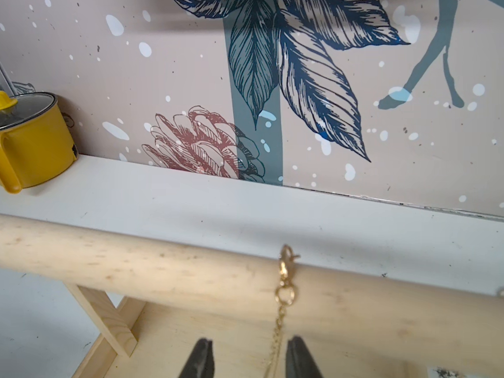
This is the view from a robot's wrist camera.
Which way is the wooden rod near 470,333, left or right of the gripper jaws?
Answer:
right
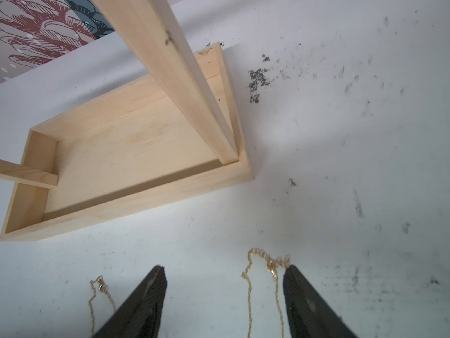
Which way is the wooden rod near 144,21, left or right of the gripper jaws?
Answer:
left
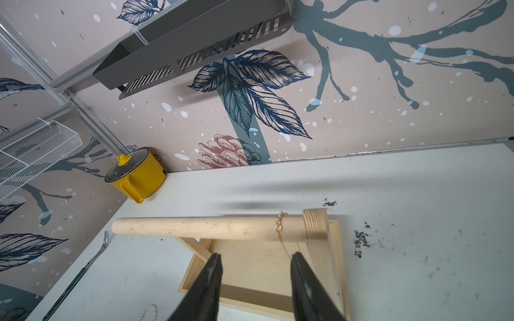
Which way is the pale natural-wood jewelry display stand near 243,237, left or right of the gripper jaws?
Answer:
left
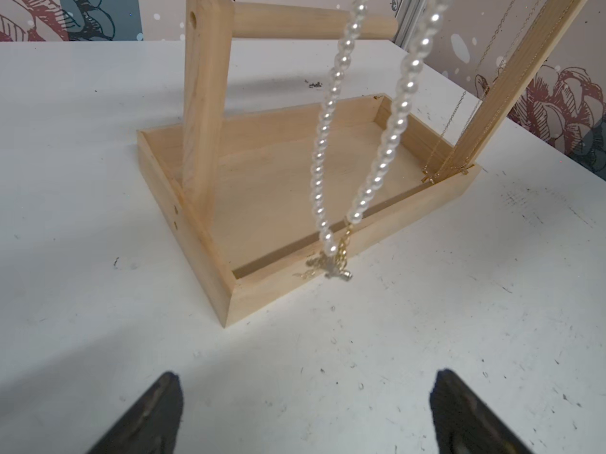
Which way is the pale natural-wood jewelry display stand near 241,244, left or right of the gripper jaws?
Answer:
left
